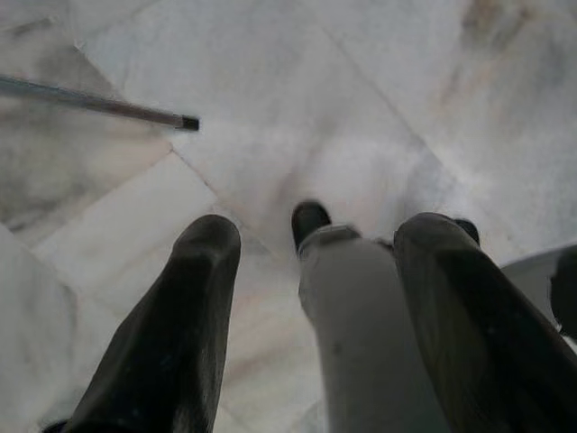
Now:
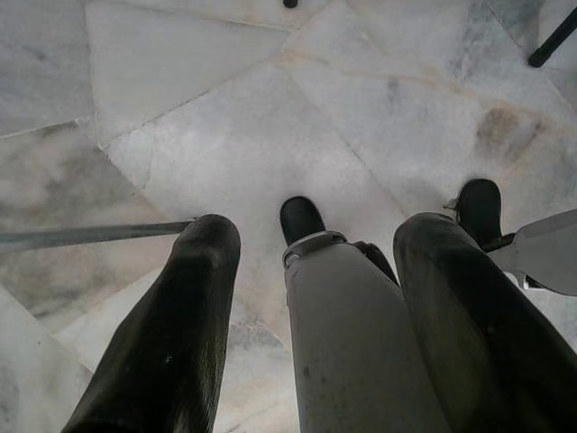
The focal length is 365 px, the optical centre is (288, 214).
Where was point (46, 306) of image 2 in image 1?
[22, 218]
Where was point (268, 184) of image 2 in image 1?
[251, 81]
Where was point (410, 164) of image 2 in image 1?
[396, 57]
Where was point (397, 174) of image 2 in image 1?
[382, 67]
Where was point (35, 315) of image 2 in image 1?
[11, 229]
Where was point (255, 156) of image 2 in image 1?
[237, 52]
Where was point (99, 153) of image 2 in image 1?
[75, 53]
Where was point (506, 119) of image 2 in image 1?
[491, 7]
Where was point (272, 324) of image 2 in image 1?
[260, 229]
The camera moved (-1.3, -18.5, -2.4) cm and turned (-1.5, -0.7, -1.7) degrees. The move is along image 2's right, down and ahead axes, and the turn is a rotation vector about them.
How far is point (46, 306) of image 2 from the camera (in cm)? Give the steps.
In image 1: (22, 218)
Lens distortion: small
Without the rotation = (22, 218) rotated by (1.5, 0.7, 1.7) degrees = (29, 201)
Parallax in y = 201 - 306 = -105 px
Pixels from centre = 201 - 214 = -13 px
Depth = (focal length * move down - pixels from centre * move ahead) / parallax = (365 * (-18.5) - (-13) * (-2.4)) / (-105) = (-6752.5 - 31.2) / (-105) = -6783.7 / (-105) = 64.6 cm
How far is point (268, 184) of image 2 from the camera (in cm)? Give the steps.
In image 1: (251, 81)
Lens distortion: small
Without the rotation = (251, 81) rotated by (1.5, 0.7, 1.7) degrees = (259, 69)
Parallax in y = 69 - 184 = -115 px
Pixels from centre = 69 - 214 = -145 px
Depth = (focal length * move down - pixels from centre * move ahead) / parallax = (365 * (-18.5) - (-145) * (-2.4)) / (-115) = (-6752.5 - 348) / (-115) = -7100.5 / (-115) = 61.7 cm
